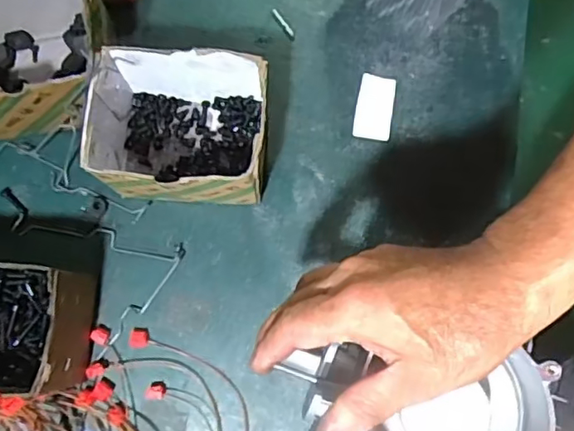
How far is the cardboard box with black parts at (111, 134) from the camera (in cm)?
50.7
